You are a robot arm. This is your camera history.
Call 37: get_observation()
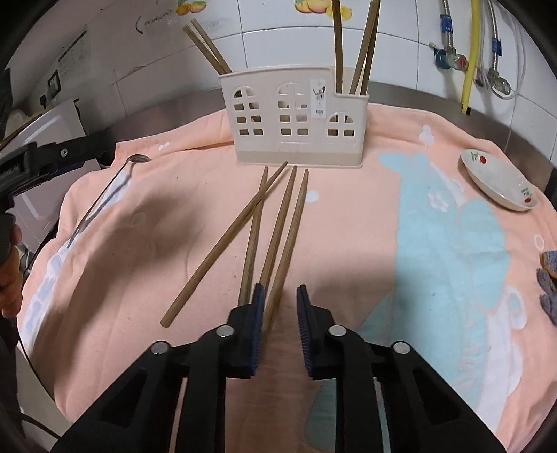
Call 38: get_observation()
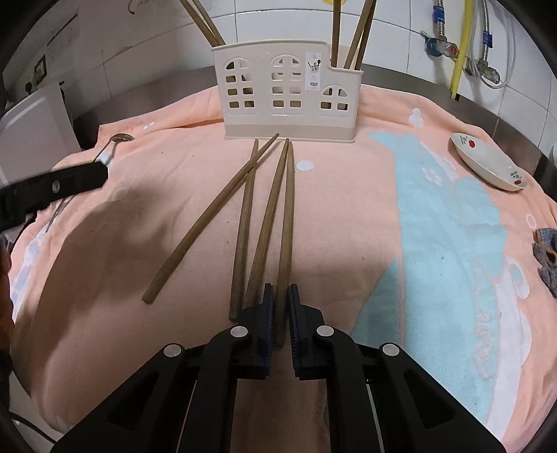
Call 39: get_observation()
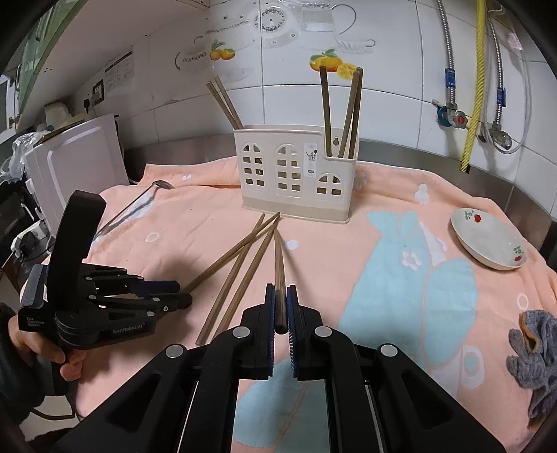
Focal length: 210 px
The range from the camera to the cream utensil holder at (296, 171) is 30.7 cm.
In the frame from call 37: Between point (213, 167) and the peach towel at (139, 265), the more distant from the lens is point (213, 167).
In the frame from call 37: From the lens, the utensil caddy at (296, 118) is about 24.3 cm away.
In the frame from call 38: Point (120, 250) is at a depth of 15.4 cm.
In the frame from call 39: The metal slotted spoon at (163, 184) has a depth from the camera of 43.7 cm.
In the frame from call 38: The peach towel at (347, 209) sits 17.8 cm from the camera.
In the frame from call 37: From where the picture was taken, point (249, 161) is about 30.9 cm away.
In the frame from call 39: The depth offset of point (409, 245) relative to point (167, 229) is -5.2 cm.
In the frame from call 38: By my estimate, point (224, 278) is 13.7 cm from the camera.
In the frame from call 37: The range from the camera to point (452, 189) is 23.7 cm.
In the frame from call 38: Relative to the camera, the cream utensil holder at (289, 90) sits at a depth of 22.2 cm.
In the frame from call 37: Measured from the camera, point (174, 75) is 31.3 cm away.
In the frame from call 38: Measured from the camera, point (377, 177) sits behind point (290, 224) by 4.7 cm.
